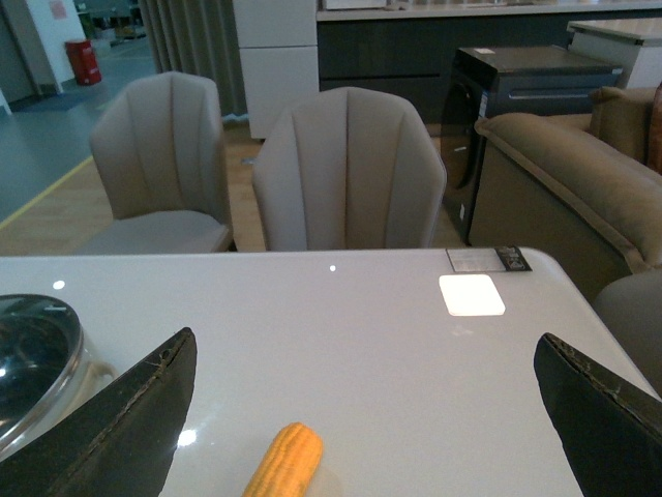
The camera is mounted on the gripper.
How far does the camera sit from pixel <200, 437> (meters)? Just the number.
0.455
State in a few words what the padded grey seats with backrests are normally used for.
Sitting on
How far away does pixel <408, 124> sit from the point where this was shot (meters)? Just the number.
0.990
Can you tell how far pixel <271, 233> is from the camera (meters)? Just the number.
1.122
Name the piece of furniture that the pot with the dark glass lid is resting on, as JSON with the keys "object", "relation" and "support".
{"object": "pot with dark glass lid", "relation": "on", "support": "table"}
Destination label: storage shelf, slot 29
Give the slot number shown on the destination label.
Slot 29
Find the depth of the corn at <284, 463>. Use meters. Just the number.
0.371
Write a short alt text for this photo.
Gripper view of a white table and grey chairs
